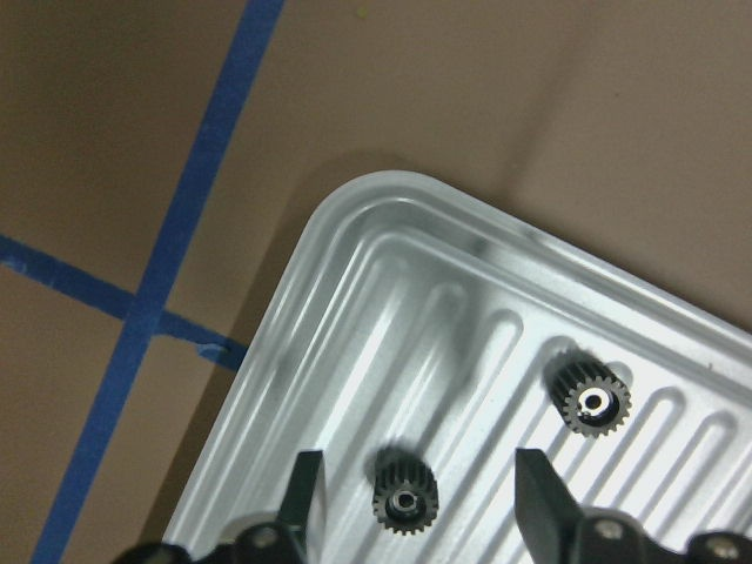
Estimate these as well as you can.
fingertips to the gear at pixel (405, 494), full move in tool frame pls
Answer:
Left 0.3cm; down 1.5cm; forward 2.0cm.
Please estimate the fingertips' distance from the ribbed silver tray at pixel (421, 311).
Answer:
5.0cm.
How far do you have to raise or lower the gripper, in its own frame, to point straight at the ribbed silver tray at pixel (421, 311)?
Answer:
Up 4.6cm.
